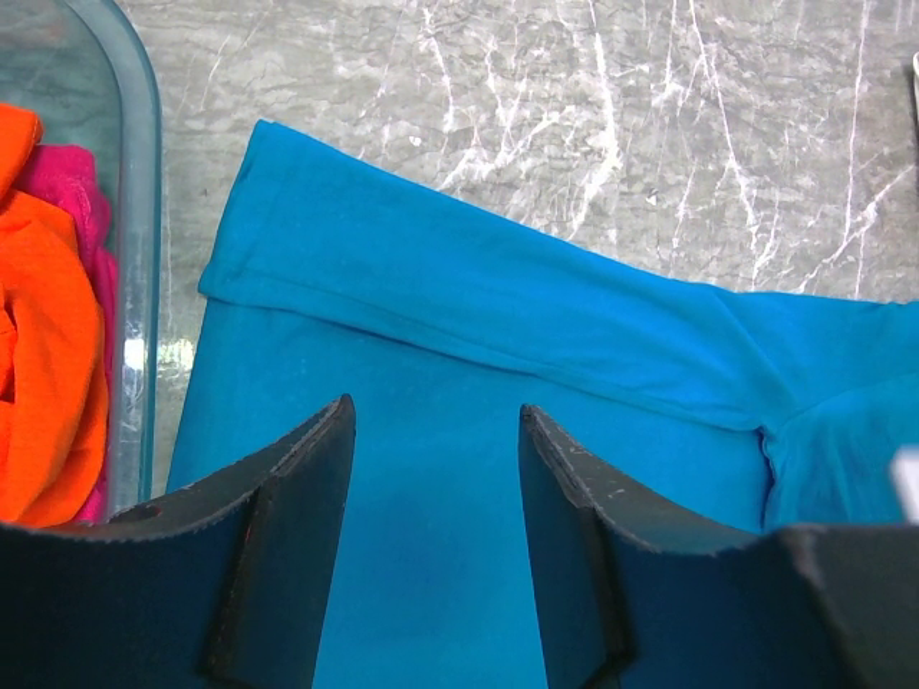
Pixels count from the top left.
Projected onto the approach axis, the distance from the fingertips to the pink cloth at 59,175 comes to 5.5 in.
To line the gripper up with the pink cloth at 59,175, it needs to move 7.1 in to the left.
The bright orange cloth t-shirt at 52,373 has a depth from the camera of 8.2 in.
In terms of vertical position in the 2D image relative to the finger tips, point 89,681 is further down.
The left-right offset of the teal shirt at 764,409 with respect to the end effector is 9.1 in to the right.
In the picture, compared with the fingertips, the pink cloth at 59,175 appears higher.
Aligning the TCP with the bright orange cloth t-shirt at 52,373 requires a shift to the left.
